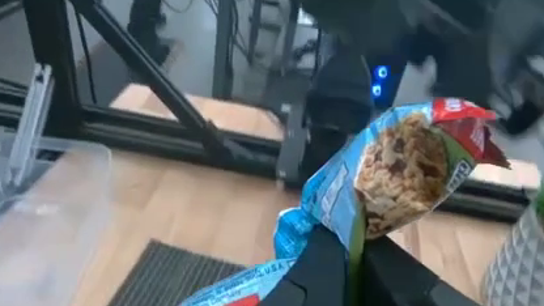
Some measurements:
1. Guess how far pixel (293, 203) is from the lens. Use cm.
57.3 cm
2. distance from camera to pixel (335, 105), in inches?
20.7 in
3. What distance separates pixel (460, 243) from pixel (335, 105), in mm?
252 mm
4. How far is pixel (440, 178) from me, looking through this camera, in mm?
89 mm
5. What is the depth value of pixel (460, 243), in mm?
545 mm
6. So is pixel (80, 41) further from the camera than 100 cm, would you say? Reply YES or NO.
NO
